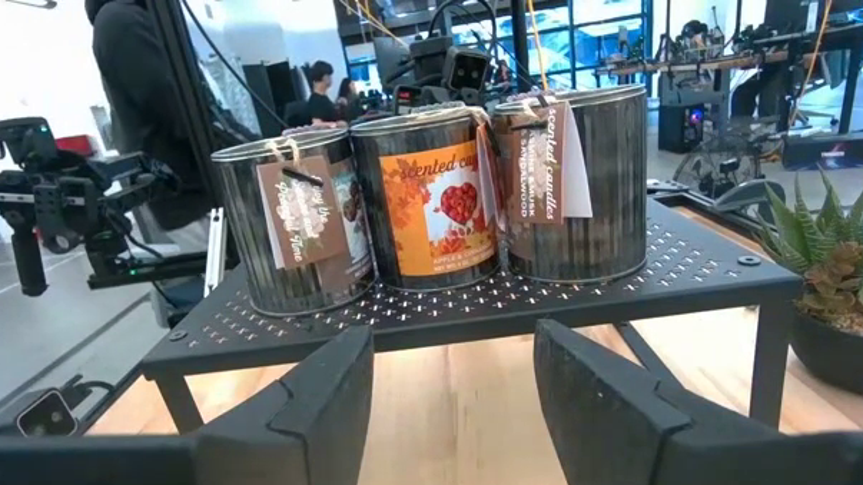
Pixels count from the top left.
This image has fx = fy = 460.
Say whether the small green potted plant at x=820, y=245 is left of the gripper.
No
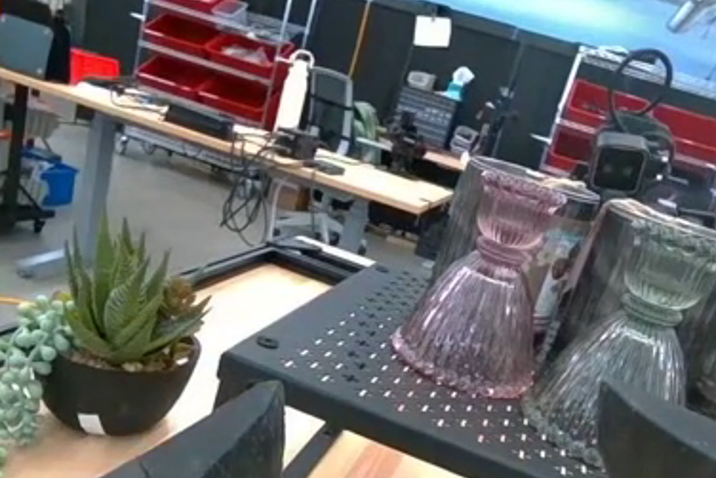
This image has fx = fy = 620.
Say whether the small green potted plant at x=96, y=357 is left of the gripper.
Yes
